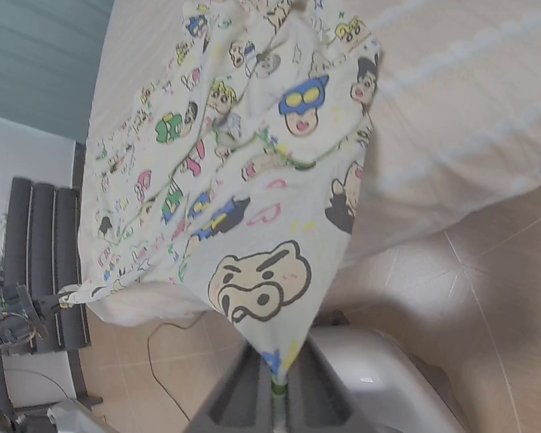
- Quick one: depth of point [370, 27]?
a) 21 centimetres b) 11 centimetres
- a
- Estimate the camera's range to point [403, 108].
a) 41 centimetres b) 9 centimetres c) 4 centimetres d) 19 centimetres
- d
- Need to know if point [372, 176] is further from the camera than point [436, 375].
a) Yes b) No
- b
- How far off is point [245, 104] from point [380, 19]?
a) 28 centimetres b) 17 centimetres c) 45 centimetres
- b
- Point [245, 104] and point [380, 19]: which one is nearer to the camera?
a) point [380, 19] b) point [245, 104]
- a
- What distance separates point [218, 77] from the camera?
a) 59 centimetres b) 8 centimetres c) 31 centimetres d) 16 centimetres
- c
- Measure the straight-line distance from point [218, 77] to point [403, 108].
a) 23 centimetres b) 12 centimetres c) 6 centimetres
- a
